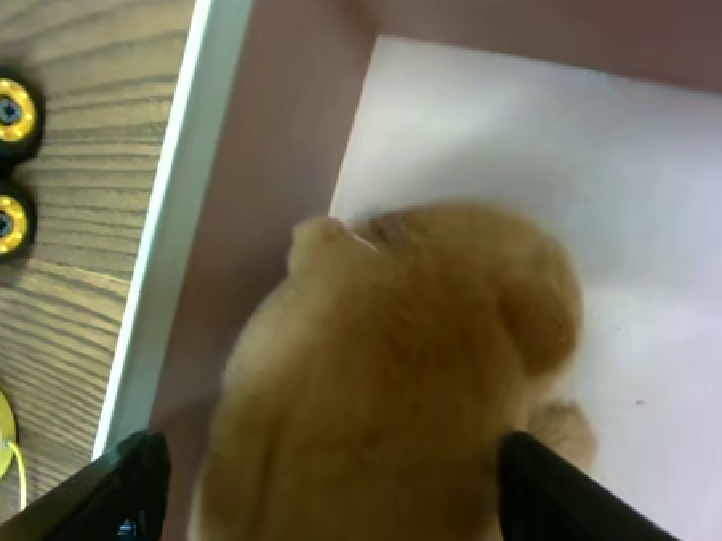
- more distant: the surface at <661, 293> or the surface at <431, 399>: the surface at <661, 293>
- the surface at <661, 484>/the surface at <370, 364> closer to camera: the surface at <370, 364>
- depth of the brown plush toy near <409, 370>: 9.4 centimeters
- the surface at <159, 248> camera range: 8.9 centimeters
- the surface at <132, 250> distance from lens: 19.4 centimeters
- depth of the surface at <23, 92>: 19.1 centimeters
